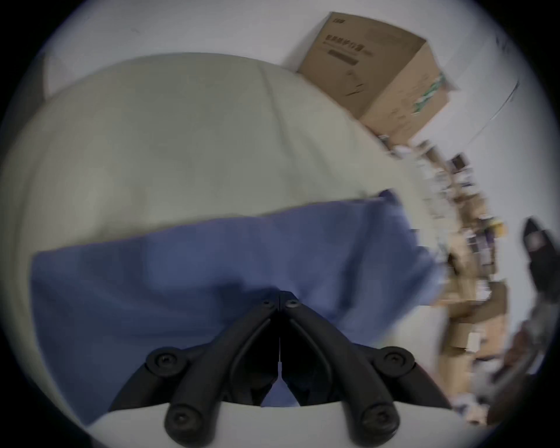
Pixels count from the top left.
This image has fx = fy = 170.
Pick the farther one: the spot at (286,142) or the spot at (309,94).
From the camera's viewpoint, the farther of the spot at (286,142) and the spot at (309,94) is the spot at (309,94).
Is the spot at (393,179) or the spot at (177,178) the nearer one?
Of the two, the spot at (393,179) and the spot at (177,178), the one nearest the camera is the spot at (177,178).
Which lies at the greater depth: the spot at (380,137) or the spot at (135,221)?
Looking at the spot at (380,137) and the spot at (135,221), the one further back is the spot at (380,137).
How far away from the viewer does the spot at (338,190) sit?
Looking through the camera, the spot at (338,190) is about 0.199 m away.
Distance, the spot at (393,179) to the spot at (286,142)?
A straight line from the spot at (393,179) to the spot at (286,142) would be 0.304 m long.
